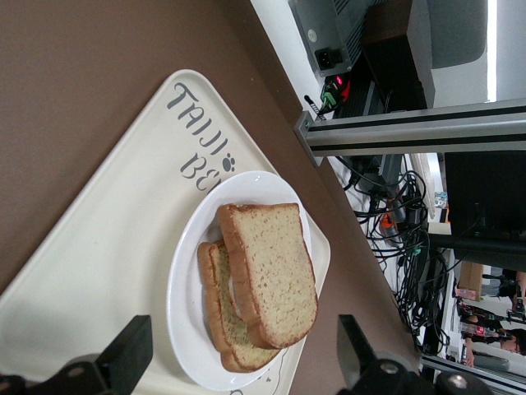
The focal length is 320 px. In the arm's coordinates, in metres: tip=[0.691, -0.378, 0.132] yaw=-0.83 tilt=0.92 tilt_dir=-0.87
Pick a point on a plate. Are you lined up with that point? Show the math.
Plate: at (182, 305)
Where the gripper would land, going straight down: (113, 271)
Gap right in the image ≈ 0.059 m
Gap up in the image ≈ -0.048 m
Image right, in the arm's axes = (cos(yaw), sin(yaw)) = (cos(-0.83), sin(-0.83)) = (0.675, -0.738)
Image up, in the arm's axes = (-sin(yaw), cos(yaw)) = (0.738, 0.675)
Move = gap right * image right + gap up * image up = 0.059 * (0.675, -0.738) + (-0.048) * (0.738, 0.675) = (0.004, -0.076) m
New position = tip + move = (0.691, -0.378) + (0.004, -0.076) = (0.695, -0.454) m
Distance to move = sqrt(0.004^2 + (-0.076)^2) = 0.076 m
Lined up (within 0.02 m)? 0.076 >= 0.02, so no
